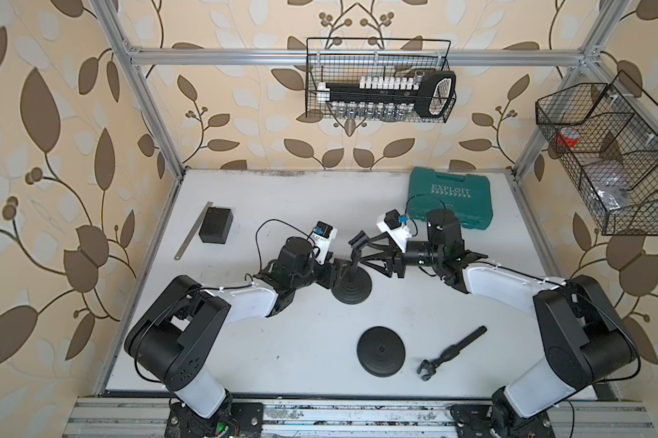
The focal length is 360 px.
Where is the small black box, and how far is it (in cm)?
(215, 228), 102.8 cm
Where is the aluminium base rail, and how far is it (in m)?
(85, 421), 0.765 m
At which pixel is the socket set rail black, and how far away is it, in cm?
(371, 97), 85.6 cm
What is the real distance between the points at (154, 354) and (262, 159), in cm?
84.9
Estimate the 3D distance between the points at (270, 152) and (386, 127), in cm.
39.4
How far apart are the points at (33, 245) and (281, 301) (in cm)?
46.6
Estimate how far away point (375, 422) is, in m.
0.762
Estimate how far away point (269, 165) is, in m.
1.249
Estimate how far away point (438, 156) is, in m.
1.216
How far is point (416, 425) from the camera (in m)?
0.762
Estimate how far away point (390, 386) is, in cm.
81.2
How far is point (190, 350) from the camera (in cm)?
45.4
